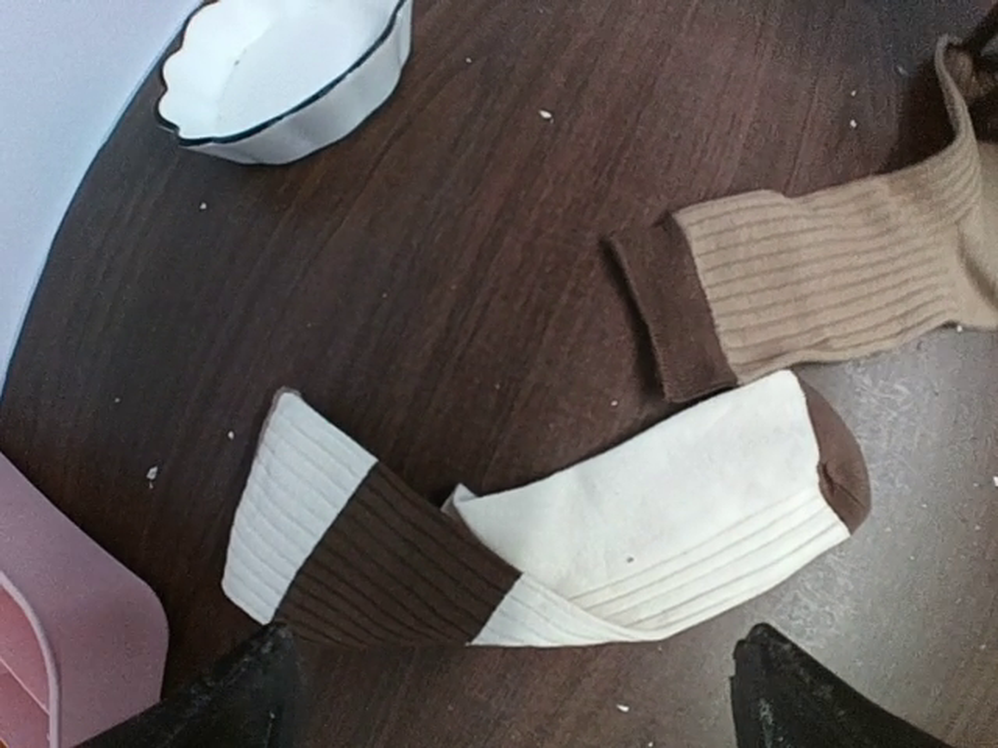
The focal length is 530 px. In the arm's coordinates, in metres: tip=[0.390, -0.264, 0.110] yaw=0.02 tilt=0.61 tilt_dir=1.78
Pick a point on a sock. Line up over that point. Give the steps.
Sock: pixel (677, 525)
Going straight down, the gripper lands at: (546, 587)
Offset right in the image ≈ 0.046 m
Offset up in the image ≈ 0.019 m
Image right, in the arm's axes = (cos(yaw), sin(yaw)) = (cos(0.02), sin(0.02)) = (1.000, 0.020)
Image up, in the arm's axes = (-sin(yaw), cos(yaw)) = (-0.020, 1.000)
Move = offset right × image right + offset up × image up = 0.046 × (1.000, 0.020) + 0.019 × (-0.020, 1.000) = (0.046, 0.020) m
Target = tip + move = (0.390, -0.264) + (0.046, 0.020) = (0.436, -0.244) m
Distance to move = √(0.046² + 0.020²) = 0.050 m
Already lined up (within 0.02 m)? 0.050 ≥ 0.02, so no
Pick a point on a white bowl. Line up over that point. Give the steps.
White bowl: pixel (272, 81)
Going straight down, the gripper lands at: (546, 587)
Offset right in the image ≈ -0.142 m
Offset up in the image ≈ 0.237 m
Image right, in the arm's axes = (cos(yaw), sin(yaw)) = (cos(0.02), sin(0.02)) = (1.000, 0.020)
Image up, in the arm's axes = (-sin(yaw), cos(yaw)) = (-0.020, 1.000)
Move = offset right × image right + offset up × image up = -0.142 × (1.000, 0.020) + 0.237 × (-0.020, 1.000) = (-0.147, 0.234) m
Target = tip + move = (0.390, -0.264) + (-0.147, 0.234) = (0.243, -0.030) m
Distance to move = √((-0.147)² + 0.234²) = 0.276 m
Already lined up (within 0.02 m)? 0.276 ≥ 0.02, so no
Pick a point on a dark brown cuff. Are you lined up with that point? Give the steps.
Dark brown cuff: pixel (652, 256)
Going straight down, the gripper lands at: (546, 587)
Offset right in the image ≈ 0.041 m
Offset up in the image ≈ 0.124 m
Image right, in the arm's axes = (cos(yaw), sin(yaw)) = (cos(0.02), sin(0.02)) = (1.000, 0.020)
Image up, in the arm's axes = (-sin(yaw), cos(yaw)) = (-0.020, 1.000)
Move = offset right × image right + offset up × image up = 0.041 × (1.000, 0.020) + 0.124 × (-0.020, 1.000) = (0.039, 0.125) m
Target = tip + move = (0.390, -0.264) + (0.039, 0.125) = (0.429, -0.139) m
Distance to move = √(0.039² + 0.125²) = 0.131 m
Lined up (within 0.02 m)? 0.131 ≥ 0.02, so no
